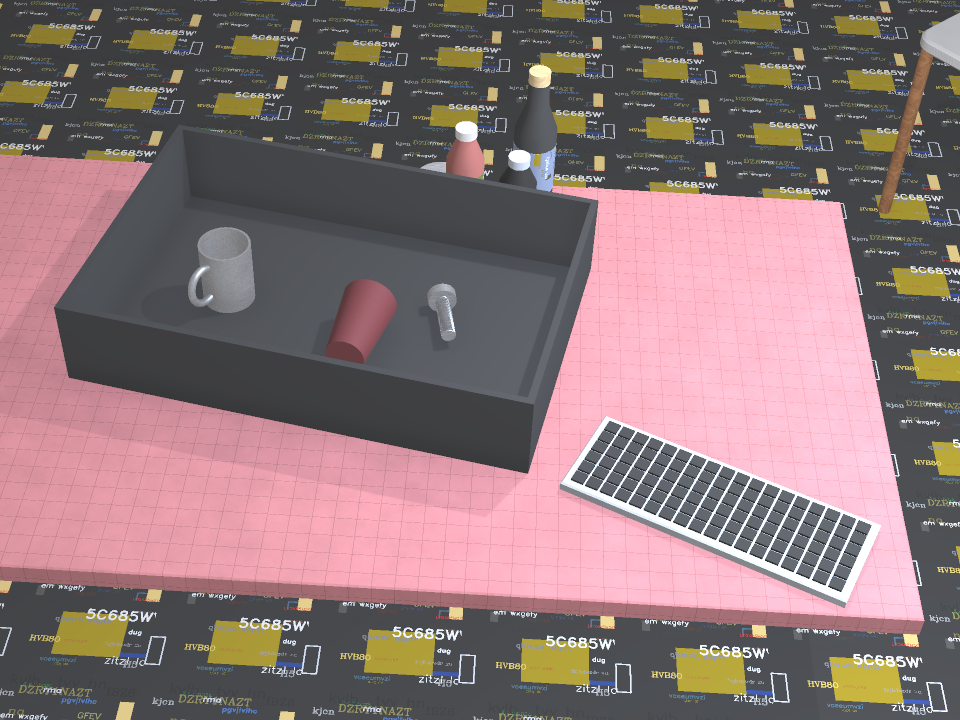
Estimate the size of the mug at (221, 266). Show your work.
Physical size ~ 11.3 cm
Edges: (221, 227), (221, 312)
Size in the image = 312 - 227 = 85 px
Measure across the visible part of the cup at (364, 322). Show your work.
Physical size ~ 6.1 cm
Edges: (337, 314), (383, 329)
Size in the image = sqrt((383 - 337)**2 + (329 - 314)**2) = 48 px
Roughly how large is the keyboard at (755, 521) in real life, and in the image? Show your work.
Physical size ~ 35.5 cm
Edges: (583, 449), (862, 566)
Size in the image = sqrt((862 - 583)**2 + (566 - 449)**2) = 303 px
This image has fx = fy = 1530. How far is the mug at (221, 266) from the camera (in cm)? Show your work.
Distance = focal length * physical size / size in the image = 1530 * 11.3 / 85 = 203.4 cm
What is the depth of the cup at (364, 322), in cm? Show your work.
Distance = focal length * physical size / size in the image = 1530 * 6.1 / 48 = 194.4 cm
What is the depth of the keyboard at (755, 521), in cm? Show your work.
Distance = focal length * physical size / size in the image = 1530 * 35.5 / 303 = 179.3 cm
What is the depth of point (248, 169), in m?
2.159
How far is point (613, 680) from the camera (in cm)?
256.8
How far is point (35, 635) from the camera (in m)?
2.591
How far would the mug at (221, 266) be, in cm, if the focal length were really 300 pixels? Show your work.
Distance = focal length * physical size / size in the image = 300 * 11.3 / 85 = 39.9 cm
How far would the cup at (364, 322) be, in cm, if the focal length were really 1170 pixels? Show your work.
Distance = focal length * physical size / size in the image = 1170 * 6.1 / 48 = 148.7 cm
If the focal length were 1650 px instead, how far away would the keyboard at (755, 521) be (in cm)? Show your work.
Distance = focal length * physical size / size in the image = 1650 * 35.5 / 303 = 193.3 cm
